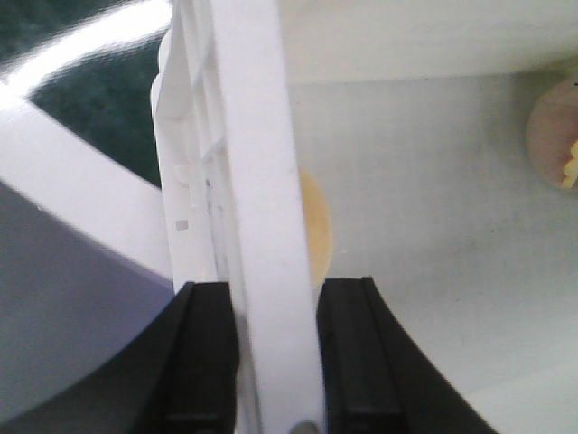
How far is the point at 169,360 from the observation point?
7.7 cm

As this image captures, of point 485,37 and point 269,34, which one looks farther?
point 485,37

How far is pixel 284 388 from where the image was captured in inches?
3.39

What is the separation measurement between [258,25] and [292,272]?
53mm

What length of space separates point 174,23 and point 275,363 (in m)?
0.129

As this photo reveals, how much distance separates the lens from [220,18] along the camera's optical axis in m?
0.094

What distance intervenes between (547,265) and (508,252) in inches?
1.67

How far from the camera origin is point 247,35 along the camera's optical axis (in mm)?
96

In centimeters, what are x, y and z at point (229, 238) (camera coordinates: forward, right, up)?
(10.3, -1.1, -0.9)

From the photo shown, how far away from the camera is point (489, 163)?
382 mm

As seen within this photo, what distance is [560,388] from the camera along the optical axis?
0.367 metres

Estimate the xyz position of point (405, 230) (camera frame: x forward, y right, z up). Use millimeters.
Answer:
(356, 103, -25)

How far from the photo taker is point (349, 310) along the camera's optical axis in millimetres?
93

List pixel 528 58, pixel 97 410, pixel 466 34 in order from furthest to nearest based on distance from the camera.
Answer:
pixel 528 58
pixel 466 34
pixel 97 410

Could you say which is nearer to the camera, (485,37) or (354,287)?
(354,287)

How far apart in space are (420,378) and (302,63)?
9.58 inches

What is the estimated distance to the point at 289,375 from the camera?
0.087 m

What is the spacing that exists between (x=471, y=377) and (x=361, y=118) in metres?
0.226

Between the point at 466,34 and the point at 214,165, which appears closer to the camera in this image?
the point at 214,165

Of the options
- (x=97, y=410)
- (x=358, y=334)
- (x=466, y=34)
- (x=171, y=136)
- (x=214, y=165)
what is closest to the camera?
(x=97, y=410)

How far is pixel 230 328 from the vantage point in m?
0.093

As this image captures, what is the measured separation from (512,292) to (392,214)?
5.12 inches

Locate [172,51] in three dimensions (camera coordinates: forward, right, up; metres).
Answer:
(0.182, -0.043, 0.060)
